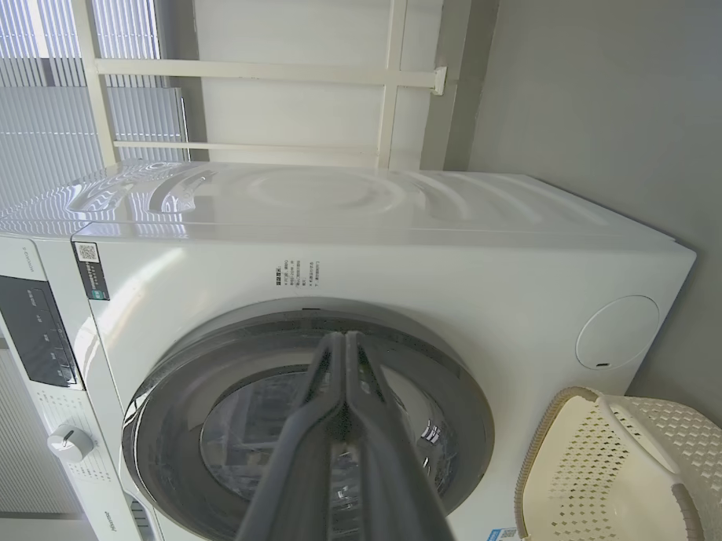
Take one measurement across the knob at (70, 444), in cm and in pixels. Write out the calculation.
True size ≈ 4.7 cm
Endpoints: (55, 429), (83, 457)
Size in the image = √((83 - 55)² + (457 - 429)²) = 40 px
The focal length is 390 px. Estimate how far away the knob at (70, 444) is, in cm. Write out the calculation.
Depth = focal length · true size / size in the image = 390 · 4.7 / 40 = 45.8 cm
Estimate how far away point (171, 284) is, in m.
0.390
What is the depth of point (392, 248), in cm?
38.6
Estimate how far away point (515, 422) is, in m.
0.482
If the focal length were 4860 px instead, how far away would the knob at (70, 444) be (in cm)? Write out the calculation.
Depth = focal length · true size / size in the image = 4860 · 4.7 / 40 = 571.0 cm
